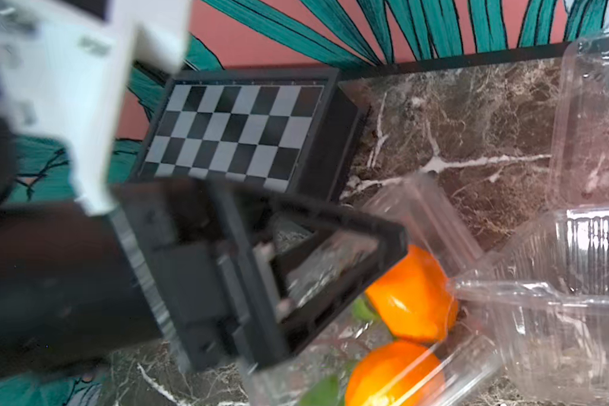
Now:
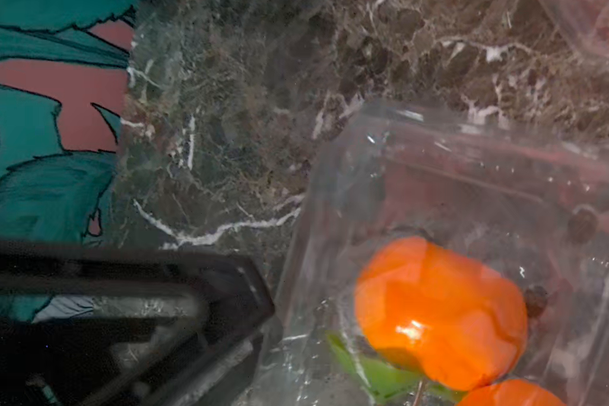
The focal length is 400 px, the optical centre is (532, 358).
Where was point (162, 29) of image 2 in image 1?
hidden
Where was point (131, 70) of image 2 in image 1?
hidden
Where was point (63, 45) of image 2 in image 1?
hidden
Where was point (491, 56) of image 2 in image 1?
hidden
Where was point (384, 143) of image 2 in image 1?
hidden
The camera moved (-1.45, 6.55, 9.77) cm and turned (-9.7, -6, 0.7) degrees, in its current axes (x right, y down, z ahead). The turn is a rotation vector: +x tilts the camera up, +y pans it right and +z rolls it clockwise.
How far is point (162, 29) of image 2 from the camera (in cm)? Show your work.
Same point in image 1: hidden, so can't triangulate
Depth by eye ≈ 33.4 cm
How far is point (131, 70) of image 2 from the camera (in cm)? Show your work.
Same point in image 1: hidden, so can't triangulate
Depth by eye ≈ 35.6 cm
